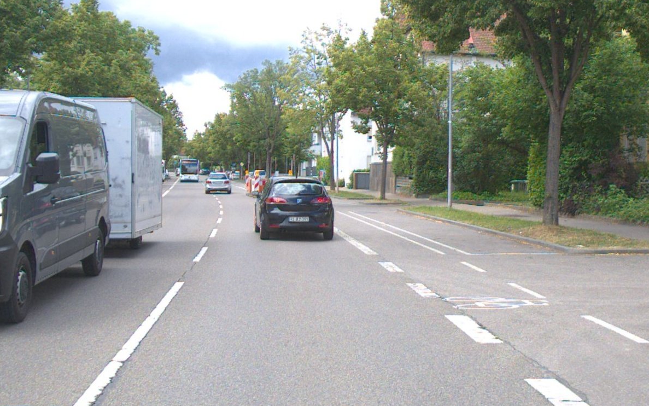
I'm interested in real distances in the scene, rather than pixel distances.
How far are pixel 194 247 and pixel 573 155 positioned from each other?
1438 centimetres

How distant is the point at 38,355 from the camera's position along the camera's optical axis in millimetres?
7811

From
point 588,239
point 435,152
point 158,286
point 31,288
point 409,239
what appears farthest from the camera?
point 435,152

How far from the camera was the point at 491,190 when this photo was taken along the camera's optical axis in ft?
147

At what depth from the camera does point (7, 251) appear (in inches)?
353

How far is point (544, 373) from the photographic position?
6878mm

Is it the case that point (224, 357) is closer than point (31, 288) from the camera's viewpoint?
Yes

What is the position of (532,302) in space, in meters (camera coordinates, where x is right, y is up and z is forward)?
(2.55, -1.17, 10.78)

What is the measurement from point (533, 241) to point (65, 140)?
467 inches

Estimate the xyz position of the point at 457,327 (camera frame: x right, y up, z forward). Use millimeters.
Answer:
(1371, -1219, 9053)

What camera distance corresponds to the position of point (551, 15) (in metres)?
19.1

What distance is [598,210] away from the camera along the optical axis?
26.7 metres

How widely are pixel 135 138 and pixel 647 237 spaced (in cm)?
1148

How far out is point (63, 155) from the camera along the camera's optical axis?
35.8 feet

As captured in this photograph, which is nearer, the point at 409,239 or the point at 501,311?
the point at 501,311

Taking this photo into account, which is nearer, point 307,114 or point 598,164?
point 598,164

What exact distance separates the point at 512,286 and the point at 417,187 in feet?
131

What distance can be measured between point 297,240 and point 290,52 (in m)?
43.8

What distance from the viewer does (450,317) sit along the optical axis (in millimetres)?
9649

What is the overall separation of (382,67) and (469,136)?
731cm

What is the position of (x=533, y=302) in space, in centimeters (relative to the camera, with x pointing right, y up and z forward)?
(258, -116, 1080)

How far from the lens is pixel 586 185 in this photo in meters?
27.8

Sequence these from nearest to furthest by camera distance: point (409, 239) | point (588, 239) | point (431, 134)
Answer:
point (588, 239) < point (409, 239) < point (431, 134)
